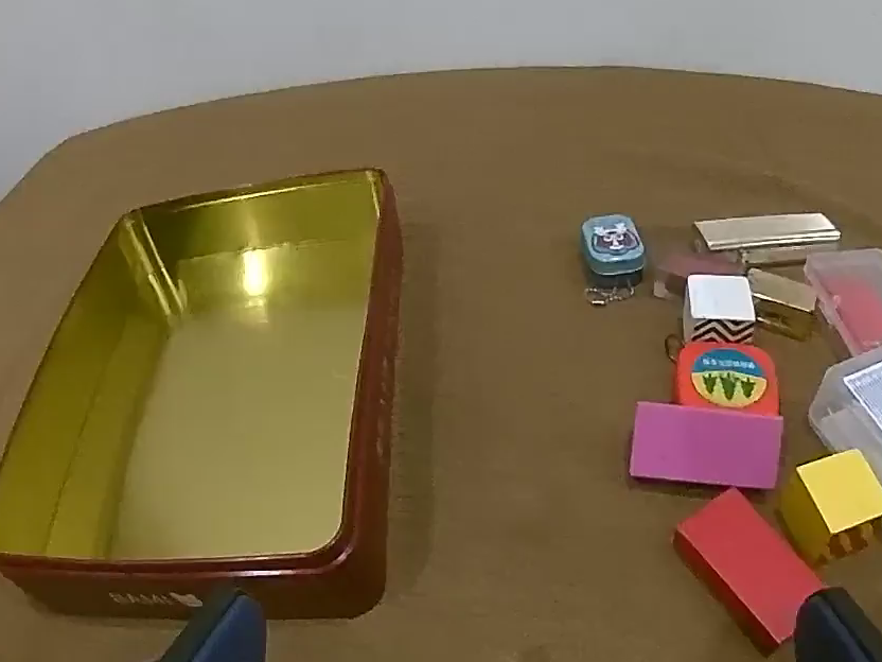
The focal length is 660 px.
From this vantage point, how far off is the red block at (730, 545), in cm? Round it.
21 centimeters

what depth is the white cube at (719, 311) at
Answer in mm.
260 millimeters

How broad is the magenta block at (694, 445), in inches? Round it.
1 inch

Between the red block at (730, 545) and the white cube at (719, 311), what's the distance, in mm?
99 millimeters

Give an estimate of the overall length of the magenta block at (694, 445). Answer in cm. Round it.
5 centimeters

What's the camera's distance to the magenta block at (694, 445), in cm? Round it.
23 centimeters

